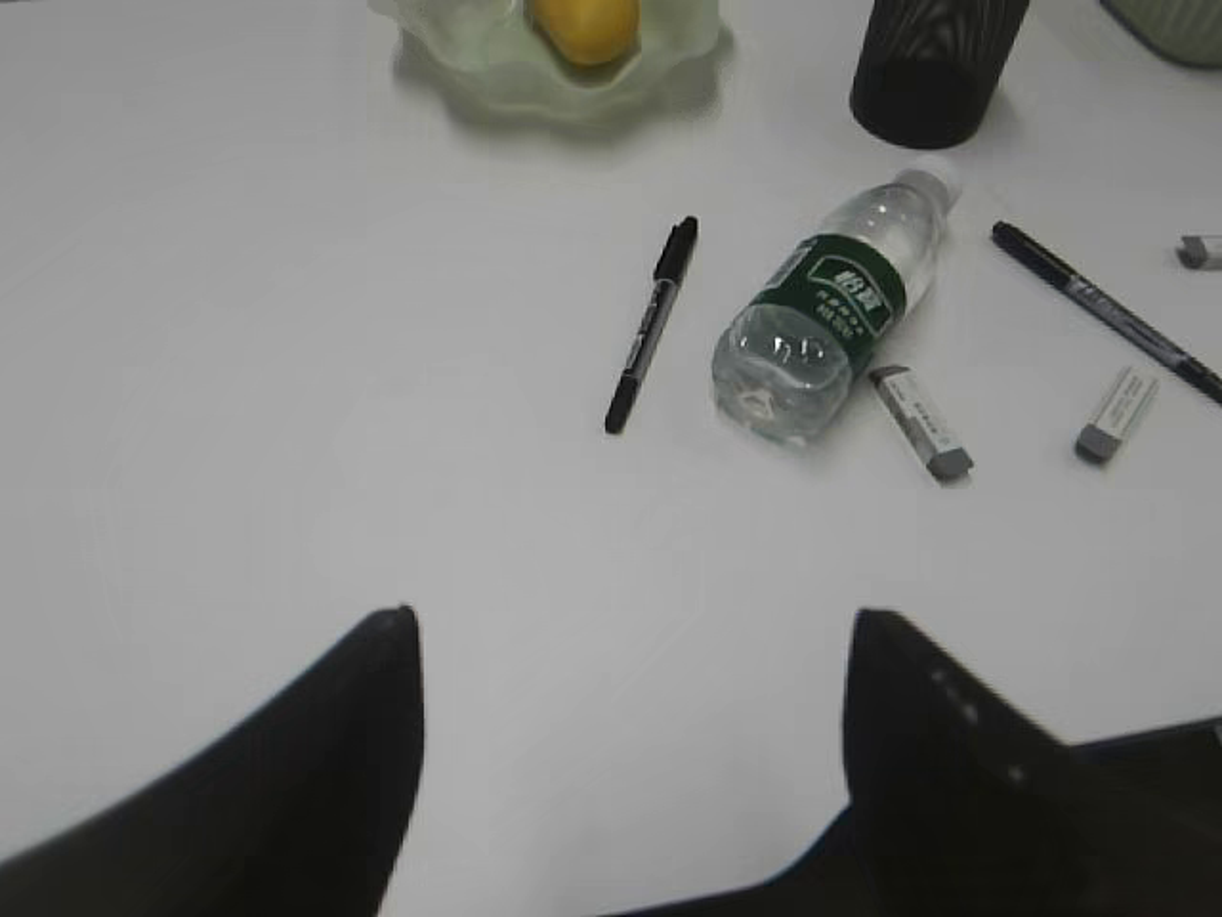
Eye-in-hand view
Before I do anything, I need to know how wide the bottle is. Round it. 5 centimeters.
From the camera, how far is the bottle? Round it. 39 centimeters.
